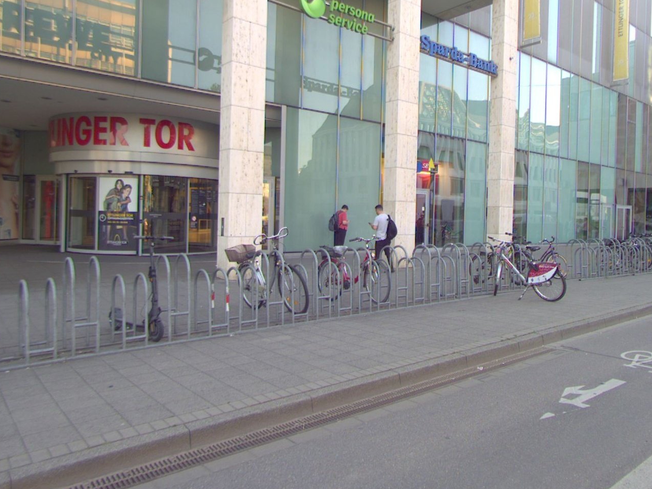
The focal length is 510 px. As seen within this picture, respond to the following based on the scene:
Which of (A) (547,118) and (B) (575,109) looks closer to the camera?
(A) (547,118)

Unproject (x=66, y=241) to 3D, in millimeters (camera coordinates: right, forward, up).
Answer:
(-9591, 19105, 106)

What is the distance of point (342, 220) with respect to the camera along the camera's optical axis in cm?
1608

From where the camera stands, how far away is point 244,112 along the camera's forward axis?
431 inches

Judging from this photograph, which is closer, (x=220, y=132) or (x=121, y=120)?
(x=220, y=132)

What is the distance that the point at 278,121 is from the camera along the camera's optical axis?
16.1 m

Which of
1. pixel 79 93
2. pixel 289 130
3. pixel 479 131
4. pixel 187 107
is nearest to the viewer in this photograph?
pixel 79 93

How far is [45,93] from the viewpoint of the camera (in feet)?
42.8

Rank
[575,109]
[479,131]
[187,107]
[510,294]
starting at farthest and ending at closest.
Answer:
[575,109] → [479,131] → [187,107] → [510,294]

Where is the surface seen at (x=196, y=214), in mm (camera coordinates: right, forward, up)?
(-4188, 16569, 947)

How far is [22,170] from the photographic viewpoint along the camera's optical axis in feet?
64.1

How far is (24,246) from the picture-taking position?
17.9 m

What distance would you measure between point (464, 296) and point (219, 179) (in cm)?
569

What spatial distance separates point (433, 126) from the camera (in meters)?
19.7

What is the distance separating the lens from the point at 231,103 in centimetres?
1077

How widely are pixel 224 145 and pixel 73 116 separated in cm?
701

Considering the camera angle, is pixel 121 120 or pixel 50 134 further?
pixel 50 134

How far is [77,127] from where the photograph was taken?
15.2 metres

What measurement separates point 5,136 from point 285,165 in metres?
11.0

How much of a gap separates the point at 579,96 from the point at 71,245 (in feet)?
84.0

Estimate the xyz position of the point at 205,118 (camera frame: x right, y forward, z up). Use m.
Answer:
(-3.80, 15.91, 3.82)

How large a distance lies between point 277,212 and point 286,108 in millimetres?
3366

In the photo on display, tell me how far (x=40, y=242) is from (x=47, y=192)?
2.29m
